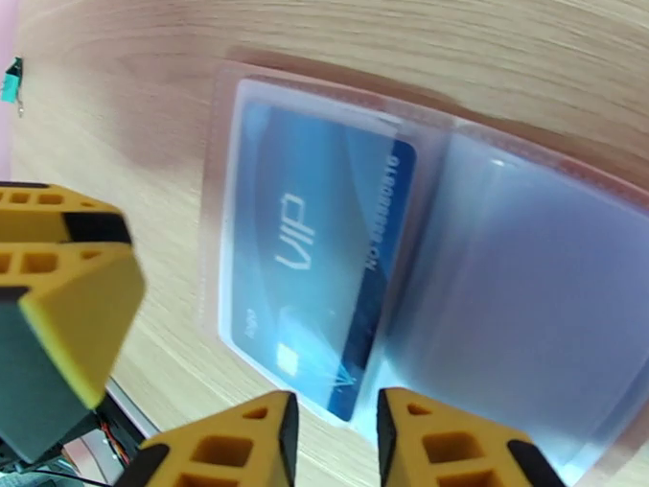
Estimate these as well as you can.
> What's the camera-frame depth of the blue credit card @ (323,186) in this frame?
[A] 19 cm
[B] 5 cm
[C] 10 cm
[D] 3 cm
C
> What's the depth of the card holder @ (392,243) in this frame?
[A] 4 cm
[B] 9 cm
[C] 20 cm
B
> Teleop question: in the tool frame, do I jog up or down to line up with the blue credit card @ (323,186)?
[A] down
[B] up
B
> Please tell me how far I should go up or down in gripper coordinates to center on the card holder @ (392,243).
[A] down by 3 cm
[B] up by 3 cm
B
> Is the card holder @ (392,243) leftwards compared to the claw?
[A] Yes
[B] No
B
